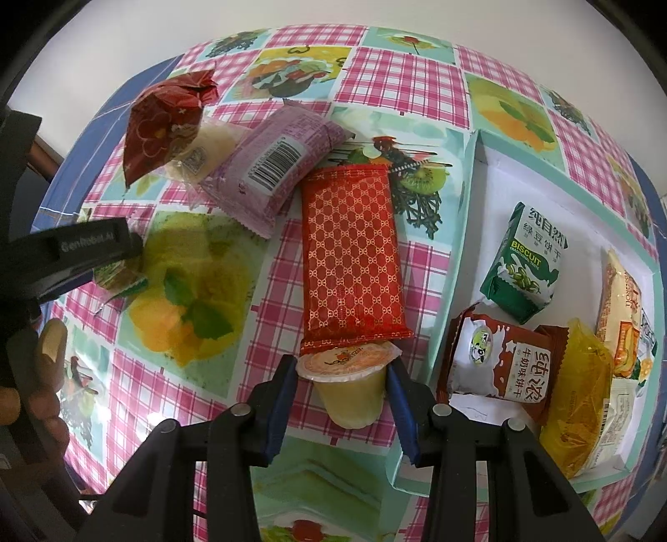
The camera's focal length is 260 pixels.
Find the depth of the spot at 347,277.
About 13.9 centimetres.
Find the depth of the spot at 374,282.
About 13.7 centimetres.
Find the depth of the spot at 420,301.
About 14.4 centimetres.
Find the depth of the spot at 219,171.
About 12.9 centimetres.
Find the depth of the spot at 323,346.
About 12.8 centimetres.
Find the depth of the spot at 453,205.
About 15.7 centimetres.
